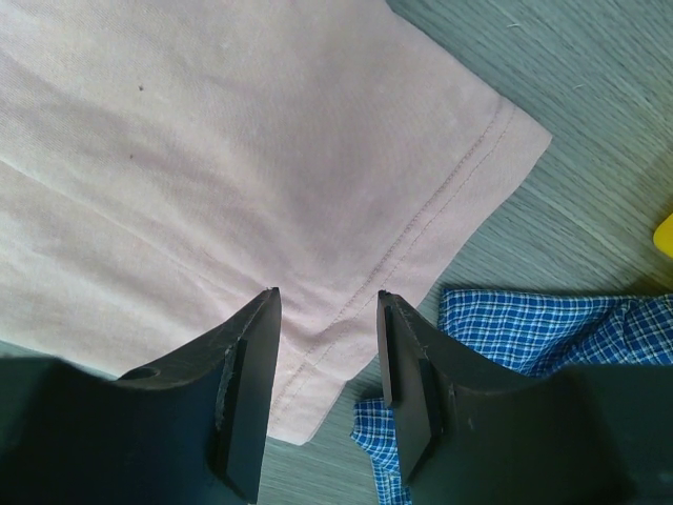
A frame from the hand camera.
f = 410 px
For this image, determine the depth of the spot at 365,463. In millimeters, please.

266 millimeters

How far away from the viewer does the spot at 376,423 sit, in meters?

0.217 meters

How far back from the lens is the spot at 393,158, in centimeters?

17.7 centimeters

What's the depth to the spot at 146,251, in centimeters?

18.5 centimeters

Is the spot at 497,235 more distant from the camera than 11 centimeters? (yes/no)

Yes

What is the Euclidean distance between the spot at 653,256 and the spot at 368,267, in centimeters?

15.0 centimeters

